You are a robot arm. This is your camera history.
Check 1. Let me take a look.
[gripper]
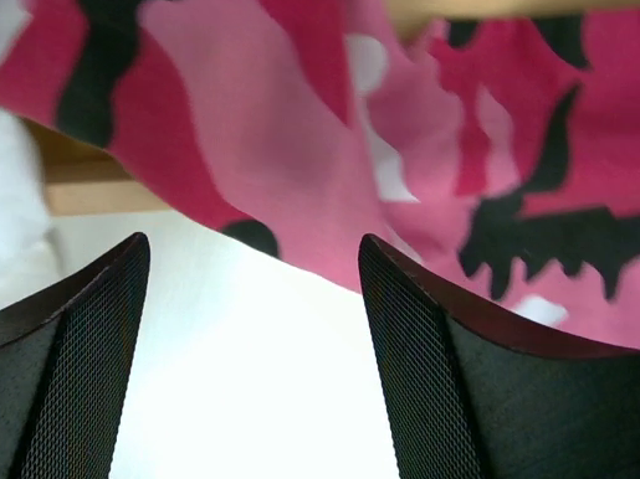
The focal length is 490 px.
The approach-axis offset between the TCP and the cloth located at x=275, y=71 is 0.055 meters.
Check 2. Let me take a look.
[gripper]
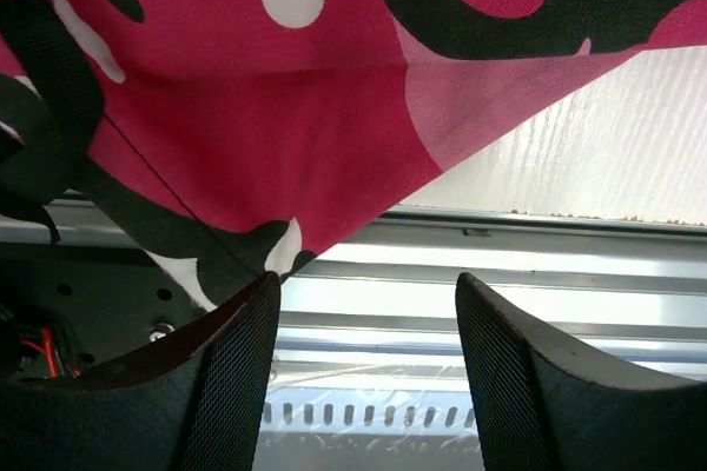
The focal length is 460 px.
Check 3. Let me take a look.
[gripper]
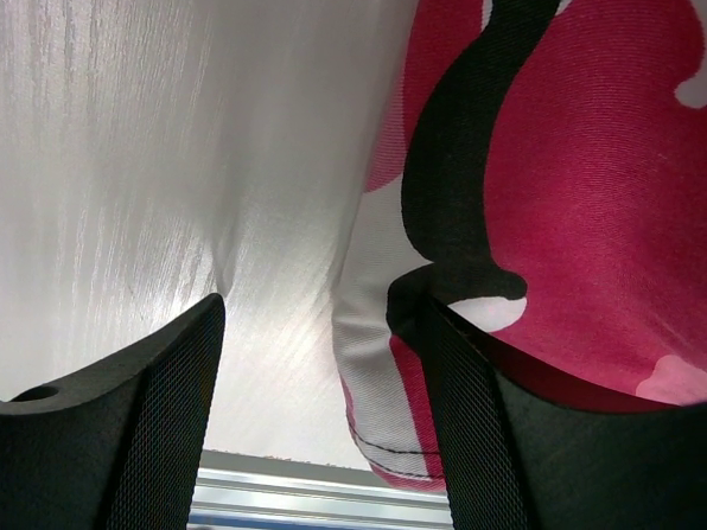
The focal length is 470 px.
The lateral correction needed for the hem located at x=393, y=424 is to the right.
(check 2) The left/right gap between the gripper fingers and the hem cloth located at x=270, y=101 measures 0.031 meters left.
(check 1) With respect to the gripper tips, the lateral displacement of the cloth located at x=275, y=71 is 0.008 meters right.
